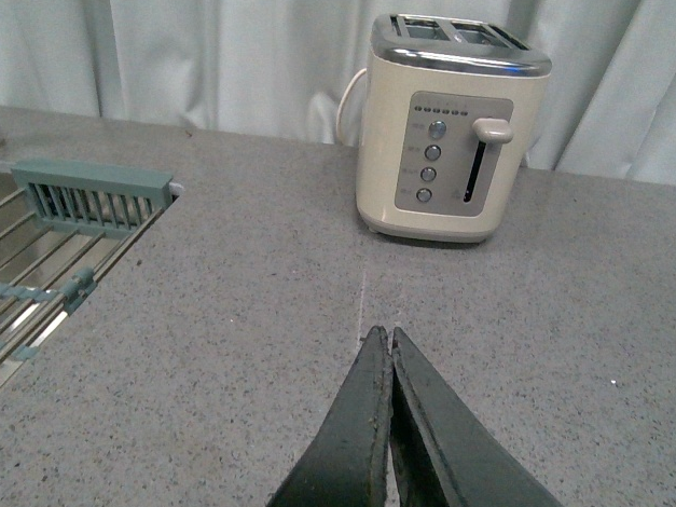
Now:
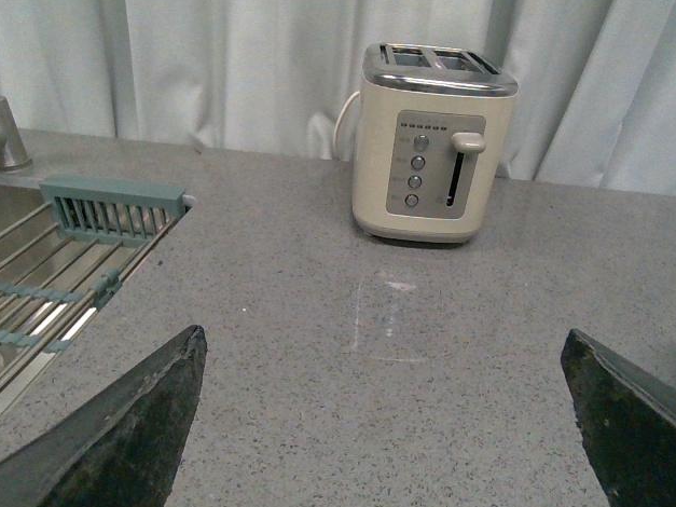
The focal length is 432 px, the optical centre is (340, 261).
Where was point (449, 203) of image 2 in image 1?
[466, 198]
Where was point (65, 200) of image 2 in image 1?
[40, 186]
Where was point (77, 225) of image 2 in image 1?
[54, 214]
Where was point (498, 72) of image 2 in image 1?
[528, 48]
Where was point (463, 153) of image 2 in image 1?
[485, 143]
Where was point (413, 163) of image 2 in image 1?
[427, 153]
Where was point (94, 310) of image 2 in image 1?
[65, 314]
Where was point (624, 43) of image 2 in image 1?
[668, 16]
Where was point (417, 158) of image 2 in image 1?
[432, 147]
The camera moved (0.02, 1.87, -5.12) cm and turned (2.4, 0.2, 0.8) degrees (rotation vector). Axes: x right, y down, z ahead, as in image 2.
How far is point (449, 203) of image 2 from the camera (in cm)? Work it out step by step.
In image 1: (466, 198)
Lens distortion: small
With the camera's turn undone = (466, 198) rotated by (-2.4, -0.2, -0.8) degrees = (463, 215)
Parallax in x = 463 - 449 = 14 px
Pixels from centre = 463 - 340 = 123 px
Depth = (focal length × move right - pixels from centre × move ahead) / parallax = (432 × 0.02 - 123 × (-5.12)) / 14 = (8.64 - (-629.76)) / 14 = 638.4 / 14 = 45.6 cm
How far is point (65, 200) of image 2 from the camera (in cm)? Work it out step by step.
In image 1: (40, 186)
Lens distortion: small
With the camera's turn undone = (40, 186) rotated by (-2.4, -0.2, -0.8) degrees = (39, 209)
Parallax in x = 39 - 65 = -26 px
Pixels from centre = 39 - 340 = -301 px
Depth = (focal length × move right - pixels from centre × move ahead) / parallax = (432 × 0.02 - (-301) × (-5.12)) / (-26) = (8.64 - 1541.12) / (-26) = -1532.48 / (-26) = 58.9 cm
